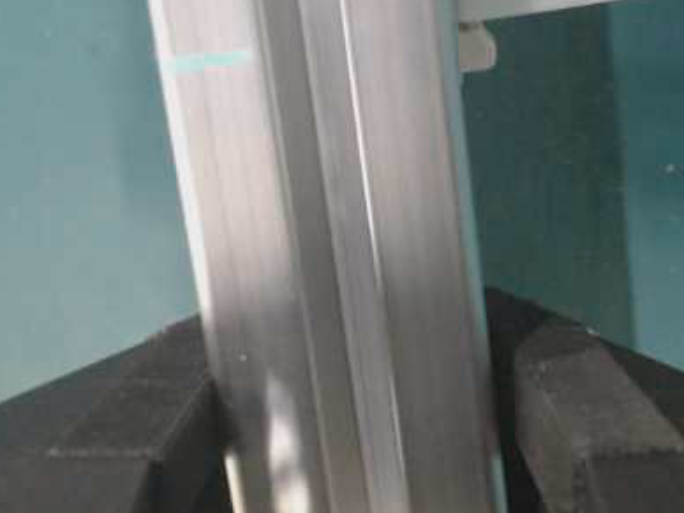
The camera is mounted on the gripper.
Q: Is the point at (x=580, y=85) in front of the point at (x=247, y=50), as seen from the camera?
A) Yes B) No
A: B
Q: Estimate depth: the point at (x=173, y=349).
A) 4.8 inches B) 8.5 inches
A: A
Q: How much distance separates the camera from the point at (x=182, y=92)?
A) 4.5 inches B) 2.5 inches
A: A
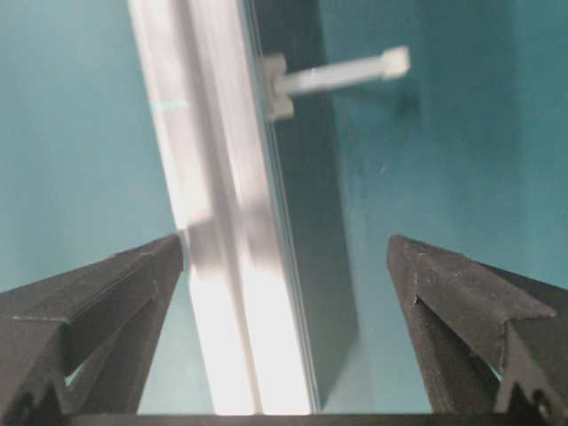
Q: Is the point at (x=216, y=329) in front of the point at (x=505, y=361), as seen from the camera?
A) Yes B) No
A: B
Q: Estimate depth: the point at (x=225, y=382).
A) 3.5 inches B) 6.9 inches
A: B
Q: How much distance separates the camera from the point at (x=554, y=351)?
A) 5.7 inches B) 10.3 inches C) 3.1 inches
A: C
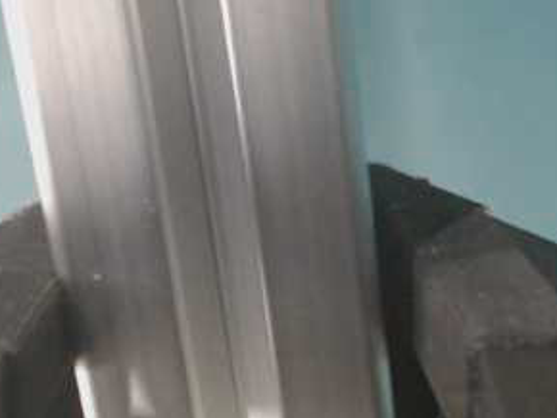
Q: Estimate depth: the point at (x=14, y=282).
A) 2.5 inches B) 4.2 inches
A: B
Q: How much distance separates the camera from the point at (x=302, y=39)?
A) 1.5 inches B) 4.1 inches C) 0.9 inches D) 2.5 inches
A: B
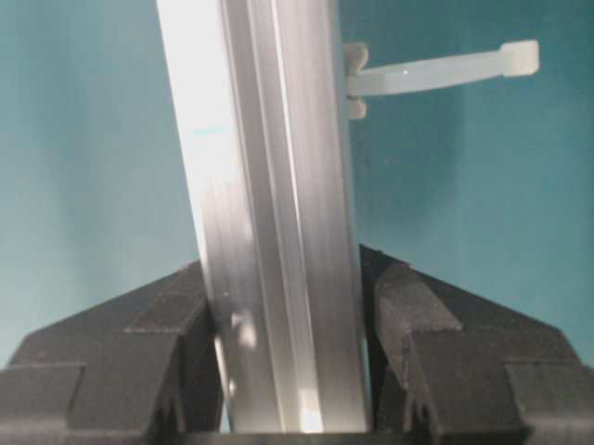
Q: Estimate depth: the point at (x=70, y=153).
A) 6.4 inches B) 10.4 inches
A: B
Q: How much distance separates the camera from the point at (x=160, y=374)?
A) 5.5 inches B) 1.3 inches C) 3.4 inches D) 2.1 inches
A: C
